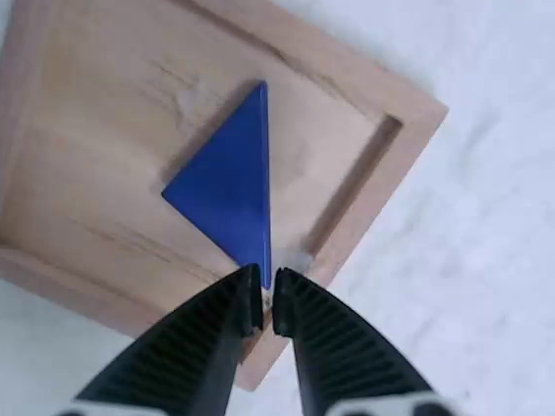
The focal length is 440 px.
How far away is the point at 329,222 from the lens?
0.541 ft

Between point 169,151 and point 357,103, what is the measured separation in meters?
0.067

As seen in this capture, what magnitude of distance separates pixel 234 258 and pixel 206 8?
8.5 centimetres

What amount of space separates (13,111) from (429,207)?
0.152 m

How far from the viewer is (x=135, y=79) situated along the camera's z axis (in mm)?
149

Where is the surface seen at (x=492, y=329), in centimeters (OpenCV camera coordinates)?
(8.7, 4.9, 18.5)

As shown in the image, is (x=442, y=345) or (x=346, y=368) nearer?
(x=346, y=368)

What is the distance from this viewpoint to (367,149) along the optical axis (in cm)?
15.3

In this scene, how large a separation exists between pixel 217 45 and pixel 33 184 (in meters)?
0.085

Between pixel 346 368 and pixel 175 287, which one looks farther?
pixel 175 287

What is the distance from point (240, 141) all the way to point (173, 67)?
3.3 centimetres

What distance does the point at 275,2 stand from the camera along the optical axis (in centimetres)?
14.4

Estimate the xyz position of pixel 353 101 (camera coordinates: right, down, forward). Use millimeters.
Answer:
(25, -35, 147)

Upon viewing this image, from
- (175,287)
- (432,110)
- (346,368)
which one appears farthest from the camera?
(175,287)

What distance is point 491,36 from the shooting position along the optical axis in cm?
14.2

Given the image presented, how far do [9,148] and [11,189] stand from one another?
16 millimetres

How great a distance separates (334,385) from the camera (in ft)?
0.279

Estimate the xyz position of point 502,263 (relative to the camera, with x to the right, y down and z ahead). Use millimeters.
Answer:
(86, 21, 173)

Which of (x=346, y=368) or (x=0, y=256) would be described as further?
(x=0, y=256)

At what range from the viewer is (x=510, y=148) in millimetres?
156

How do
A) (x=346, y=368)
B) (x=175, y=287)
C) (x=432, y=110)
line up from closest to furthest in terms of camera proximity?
1. (x=346, y=368)
2. (x=432, y=110)
3. (x=175, y=287)

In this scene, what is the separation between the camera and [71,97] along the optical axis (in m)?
0.152

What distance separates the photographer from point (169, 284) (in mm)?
179
